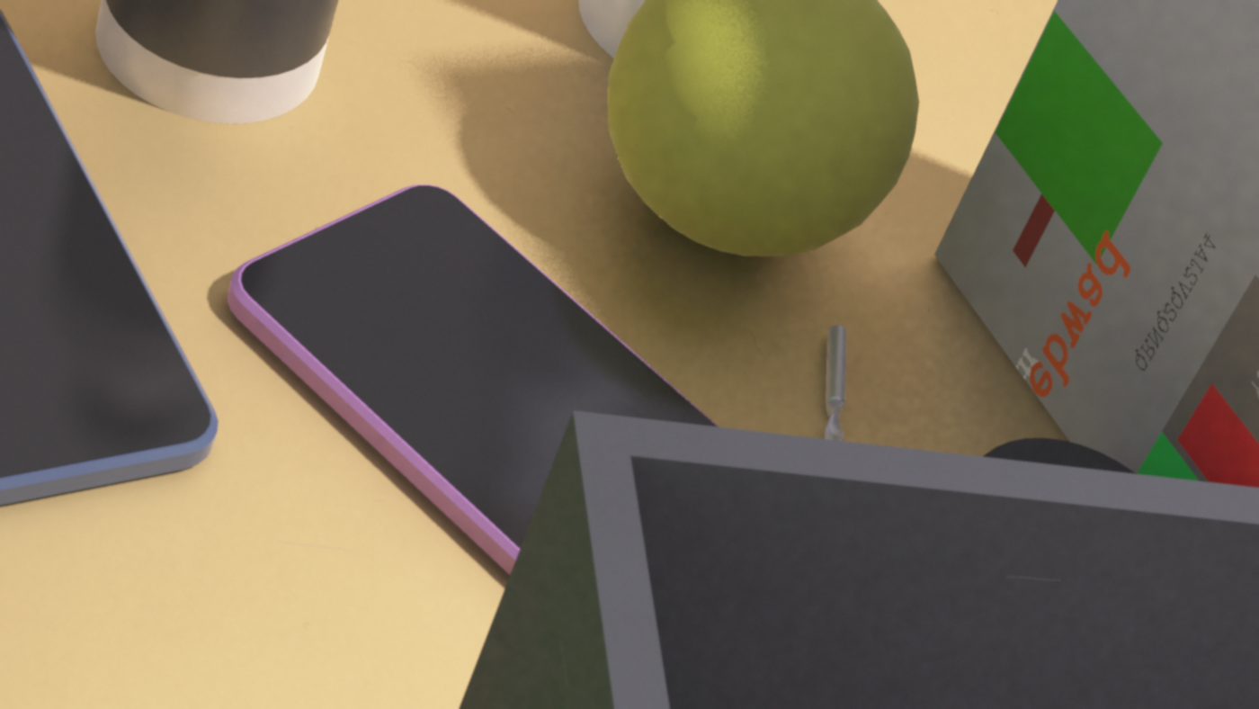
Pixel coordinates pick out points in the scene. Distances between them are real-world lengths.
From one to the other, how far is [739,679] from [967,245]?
0.740 ft

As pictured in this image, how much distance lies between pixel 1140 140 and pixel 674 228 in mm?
120

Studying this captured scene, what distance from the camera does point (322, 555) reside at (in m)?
0.605

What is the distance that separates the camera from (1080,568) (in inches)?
20.34

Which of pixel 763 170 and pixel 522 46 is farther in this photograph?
pixel 522 46

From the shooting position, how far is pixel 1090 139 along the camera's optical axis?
2.219 ft

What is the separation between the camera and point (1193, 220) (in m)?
0.649

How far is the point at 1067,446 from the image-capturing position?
670 mm

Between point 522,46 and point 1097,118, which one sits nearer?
point 1097,118

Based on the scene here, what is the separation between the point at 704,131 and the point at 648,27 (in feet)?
0.109

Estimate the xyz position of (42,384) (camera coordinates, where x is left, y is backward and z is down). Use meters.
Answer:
(0.128, -0.606, 0.007)

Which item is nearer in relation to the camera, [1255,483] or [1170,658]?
[1170,658]

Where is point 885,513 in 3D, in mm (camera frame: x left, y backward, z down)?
(-46, -499, 29)

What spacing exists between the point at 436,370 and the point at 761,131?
0.098 meters

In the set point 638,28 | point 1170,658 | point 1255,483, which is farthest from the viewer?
point 638,28

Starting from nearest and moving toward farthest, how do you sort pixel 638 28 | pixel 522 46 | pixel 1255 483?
pixel 1255 483
pixel 638 28
pixel 522 46

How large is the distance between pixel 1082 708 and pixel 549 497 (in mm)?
126

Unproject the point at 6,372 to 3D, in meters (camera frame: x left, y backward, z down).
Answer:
(0.136, -0.605, 0.004)

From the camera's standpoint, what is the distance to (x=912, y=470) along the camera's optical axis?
0.497m

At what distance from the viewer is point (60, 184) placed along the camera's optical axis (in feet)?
2.138

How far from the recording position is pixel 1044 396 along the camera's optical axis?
2.315ft

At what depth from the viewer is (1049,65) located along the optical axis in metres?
0.685

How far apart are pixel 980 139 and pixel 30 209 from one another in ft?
0.906
